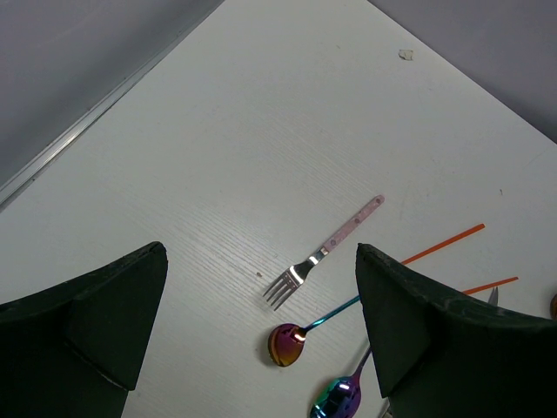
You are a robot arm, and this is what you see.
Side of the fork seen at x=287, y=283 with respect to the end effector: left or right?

right

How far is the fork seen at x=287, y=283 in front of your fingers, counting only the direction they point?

10.3cm

